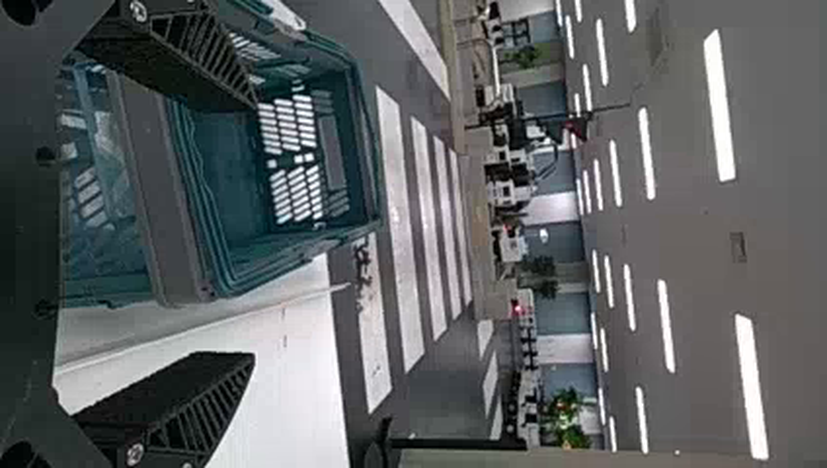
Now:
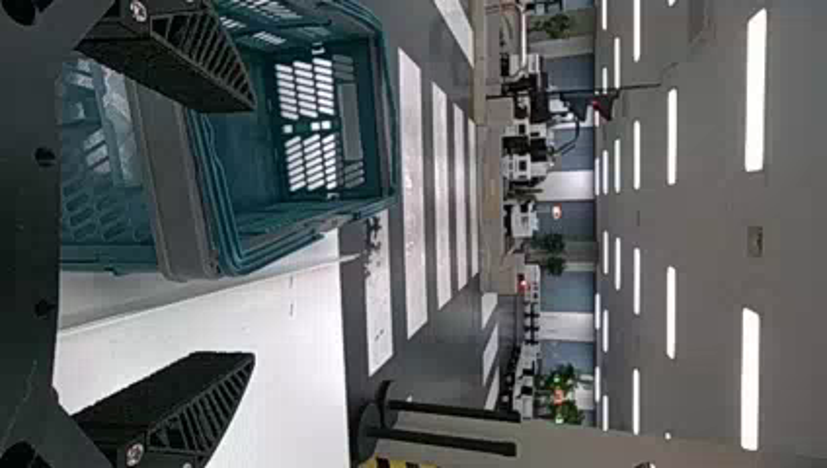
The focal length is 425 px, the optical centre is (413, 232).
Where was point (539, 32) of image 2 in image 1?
[510, 63]
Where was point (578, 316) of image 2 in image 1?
[575, 338]
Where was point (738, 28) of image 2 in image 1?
[695, 46]
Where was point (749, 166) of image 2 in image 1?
[723, 176]
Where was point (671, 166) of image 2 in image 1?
[650, 181]
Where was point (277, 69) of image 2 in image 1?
[259, 107]
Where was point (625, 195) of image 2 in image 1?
[608, 214]
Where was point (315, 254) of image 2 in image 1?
[305, 286]
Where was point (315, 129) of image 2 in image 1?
[298, 162]
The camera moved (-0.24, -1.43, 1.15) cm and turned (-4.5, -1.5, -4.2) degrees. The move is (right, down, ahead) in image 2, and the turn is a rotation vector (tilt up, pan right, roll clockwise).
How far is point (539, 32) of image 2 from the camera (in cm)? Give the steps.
In image 1: (510, 63)
Lens distortion: small
Without the rotation = (510, 63) rotated by (4.5, 1.5, 4.2) degrees = (539, 30)
Parallax in y = 30 - 32 = -2 px, too small to triangulate
Depth ~ 1309.3 cm
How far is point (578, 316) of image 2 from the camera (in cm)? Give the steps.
In image 1: (575, 338)
Lens distortion: small
Without the rotation = (575, 338) rotated by (4.5, 1.5, 4.2) degrees = (578, 316)
Parallax in x = 578 - 578 = 0 px, too small to triangulate
Depth ~ 1295.3 cm
